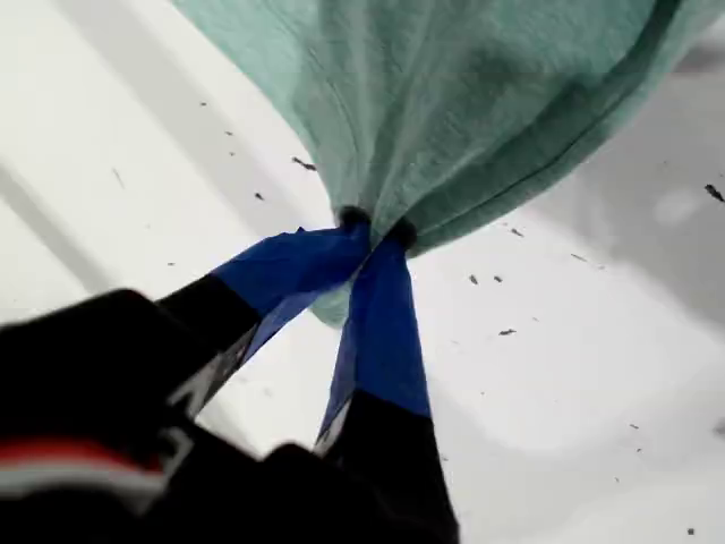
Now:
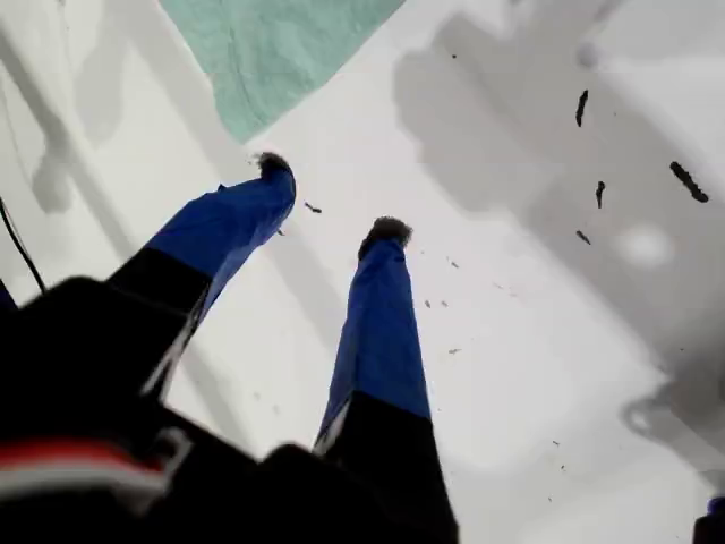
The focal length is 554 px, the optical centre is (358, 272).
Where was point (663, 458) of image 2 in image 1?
out of view
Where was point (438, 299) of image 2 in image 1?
[486, 275]
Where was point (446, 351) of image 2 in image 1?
[497, 333]
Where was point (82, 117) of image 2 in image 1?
out of view
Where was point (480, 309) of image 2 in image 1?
[546, 286]
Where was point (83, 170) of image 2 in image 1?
out of view
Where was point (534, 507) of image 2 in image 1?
[596, 487]
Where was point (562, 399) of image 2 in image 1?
[650, 383]
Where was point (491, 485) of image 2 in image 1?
[543, 467]
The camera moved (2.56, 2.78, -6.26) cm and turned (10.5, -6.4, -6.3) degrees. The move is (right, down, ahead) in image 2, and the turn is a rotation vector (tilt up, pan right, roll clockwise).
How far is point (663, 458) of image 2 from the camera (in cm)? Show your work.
Match in image 1: out of view, so can't triangulate
Depth by eye: about 20.6 cm
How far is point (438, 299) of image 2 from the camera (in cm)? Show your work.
Match in image 1: (486, 275)
Lens distortion: small
Without the rotation = (486, 275) rotated by (-10.5, 6.4, 6.3) degrees = (550, 398)
Parallax in x = 550 - 438 = 112 px
Pixels from centre = 550 - 358 = 192 px
Depth = (focal length * move right - pixels from centre * move ahead) / parallax = (554 * 2.56 - 192 * (-6.26)) / 112 = (1418.24 - (-1201.92)) / 112 = 2620.16 / 112 = 23.4 cm
